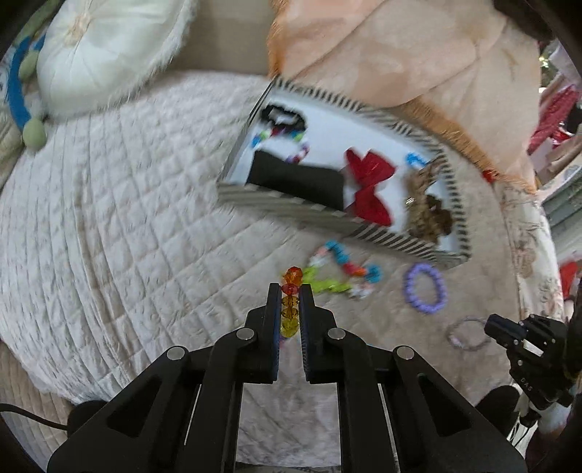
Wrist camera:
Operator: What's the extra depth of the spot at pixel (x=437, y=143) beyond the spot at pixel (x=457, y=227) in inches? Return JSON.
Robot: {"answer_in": 5.5}
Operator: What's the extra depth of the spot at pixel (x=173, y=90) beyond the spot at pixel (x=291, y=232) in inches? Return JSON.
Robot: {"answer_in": 2.6}
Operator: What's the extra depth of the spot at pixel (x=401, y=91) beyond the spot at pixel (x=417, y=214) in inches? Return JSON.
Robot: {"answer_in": 2.5}
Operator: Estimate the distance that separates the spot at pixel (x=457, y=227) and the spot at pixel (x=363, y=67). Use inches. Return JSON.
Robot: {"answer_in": 12.9}
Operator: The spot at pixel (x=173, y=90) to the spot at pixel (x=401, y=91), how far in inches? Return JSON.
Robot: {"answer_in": 16.7}
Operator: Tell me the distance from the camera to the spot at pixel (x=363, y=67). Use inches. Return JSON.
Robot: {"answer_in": 12.3}
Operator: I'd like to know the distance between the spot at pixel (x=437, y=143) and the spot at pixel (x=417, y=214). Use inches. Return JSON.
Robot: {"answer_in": 11.9}
